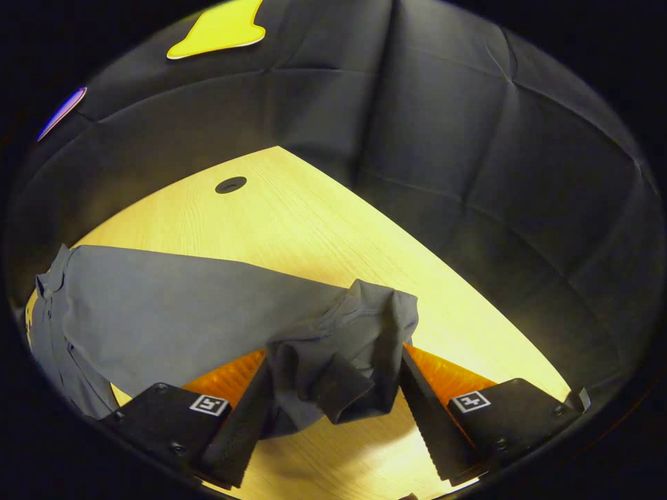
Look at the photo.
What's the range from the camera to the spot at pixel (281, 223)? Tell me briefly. Its depth is about 23.5 centimeters.
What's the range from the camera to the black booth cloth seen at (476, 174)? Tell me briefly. Its depth is about 35.3 centimeters.
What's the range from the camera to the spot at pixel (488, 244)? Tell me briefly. Its depth is about 41.8 centimeters.
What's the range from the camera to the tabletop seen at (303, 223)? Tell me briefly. Its depth is about 23.4 centimeters.
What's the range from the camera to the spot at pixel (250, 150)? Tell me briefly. Its depth is about 41.7 centimeters.
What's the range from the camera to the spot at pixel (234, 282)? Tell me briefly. Its depth is about 18.3 centimeters.
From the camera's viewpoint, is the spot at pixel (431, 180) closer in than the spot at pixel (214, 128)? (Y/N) N
